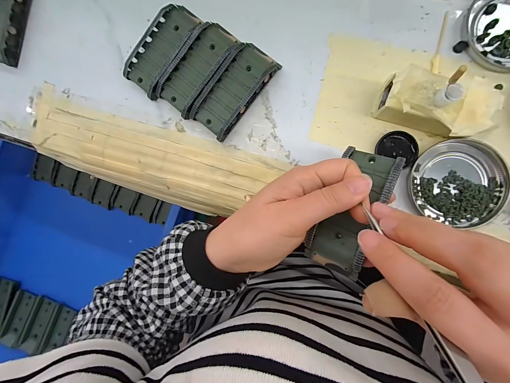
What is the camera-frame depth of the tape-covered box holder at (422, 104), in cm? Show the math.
Edges: (382, 87), (494, 114)
Physical size across the line of sight ≈ 9.7 cm
Size in the image = √((494 − 382)² + (114 − 87)²) = 115 px
Focal length ≈ 240 px
Depth = focal length × physical size ÷ size in the image = 240 × 9.7 ÷ 115 = 20.2 cm
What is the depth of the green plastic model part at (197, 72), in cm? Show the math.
Edges: (222, 27), (170, 103)
Physical size across the line of sight ≈ 9.5 cm
Size in the image = √((222 − 170)² + (103 − 27)²) = 92 px
Depth = focal length × physical size ÷ size in the image = 240 × 9.5 ÷ 92 = 24.8 cm
